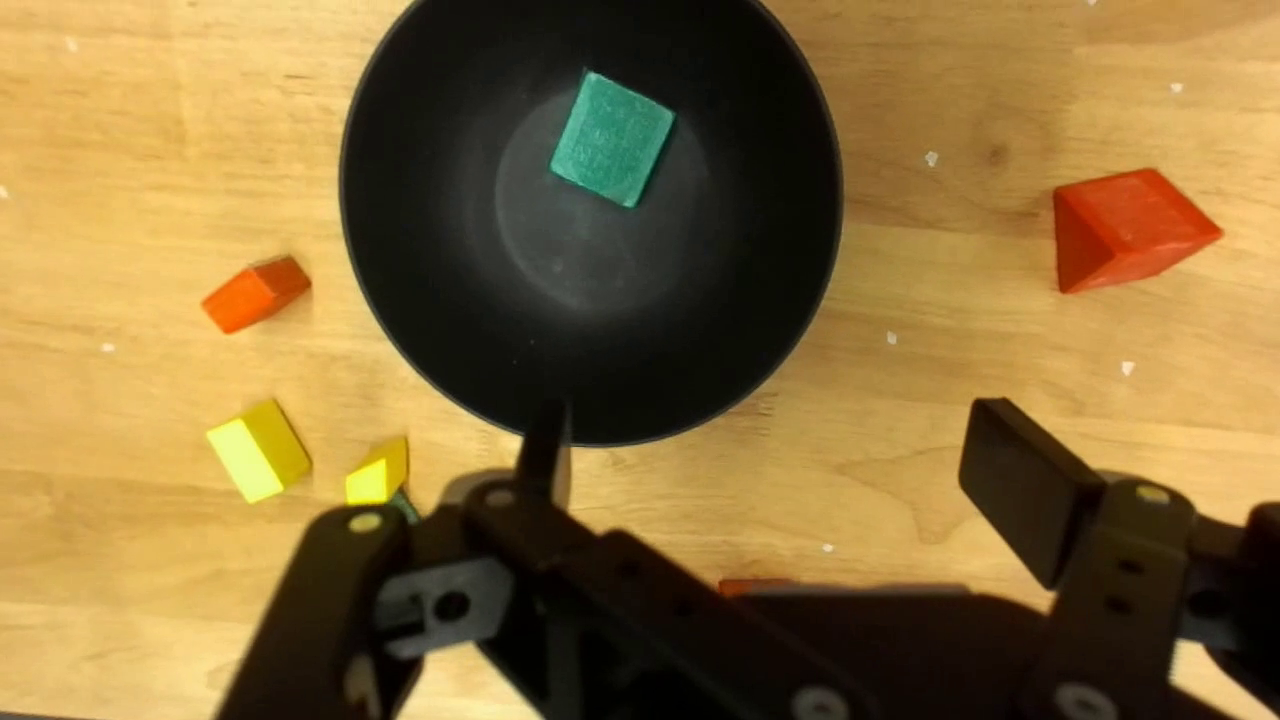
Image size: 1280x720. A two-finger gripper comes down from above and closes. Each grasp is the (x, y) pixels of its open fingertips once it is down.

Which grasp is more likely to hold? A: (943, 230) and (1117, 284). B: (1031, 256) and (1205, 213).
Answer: B

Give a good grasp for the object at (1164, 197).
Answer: [[1029, 205], [1209, 251]]

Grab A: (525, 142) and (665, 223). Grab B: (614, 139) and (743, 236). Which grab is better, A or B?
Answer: A

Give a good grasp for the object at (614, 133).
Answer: [[549, 110], [679, 174]]

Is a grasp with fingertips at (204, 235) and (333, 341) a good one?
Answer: Yes

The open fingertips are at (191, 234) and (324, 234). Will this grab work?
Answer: No

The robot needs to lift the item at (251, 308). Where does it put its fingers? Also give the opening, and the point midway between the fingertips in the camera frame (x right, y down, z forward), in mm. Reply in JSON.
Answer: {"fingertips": [[239, 252], [300, 327]], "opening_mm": 40, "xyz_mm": [-162, -32, 318]}

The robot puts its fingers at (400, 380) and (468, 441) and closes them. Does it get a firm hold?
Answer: No

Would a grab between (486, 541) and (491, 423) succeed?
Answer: No

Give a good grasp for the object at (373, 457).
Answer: [[353, 434], [423, 490]]

